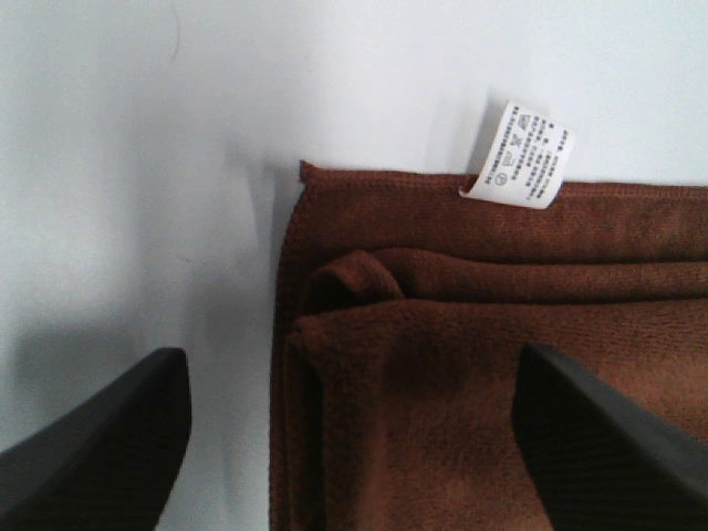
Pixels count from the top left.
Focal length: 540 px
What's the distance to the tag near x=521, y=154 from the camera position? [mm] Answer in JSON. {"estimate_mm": 157}
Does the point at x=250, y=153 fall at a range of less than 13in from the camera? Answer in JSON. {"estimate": true}
